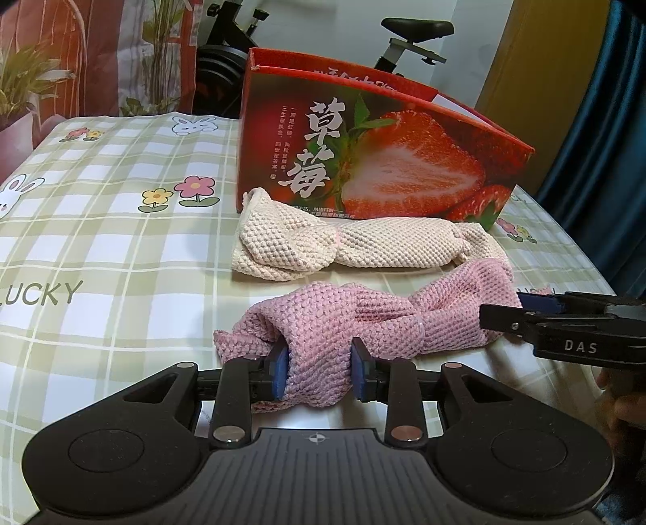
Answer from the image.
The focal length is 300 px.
Is the red strawberry box seen at 376,154 further away from the camera than the pink knitted cloth seen at 363,323? True or false?
Answer: true
At what distance from the camera does the cream knitted cloth seen at 343,246 appear, in mm?
Answer: 223 millimeters
Does the checked bedspread seen at 121,250 lie beyond 100 millimeters of the camera? True or false?
Answer: true
Please compute the straight-line distance between the red strawberry box seen at 376,154 and the checked bedspread seen at 121,250. (Unit: mm)
Answer: 222 millimeters
Give me the depth of point 129,105. (Unit: mm)
Answer: 550 millimeters
What's the camera depth reading for point 448,150, in mm?
Answer: 246 millimeters
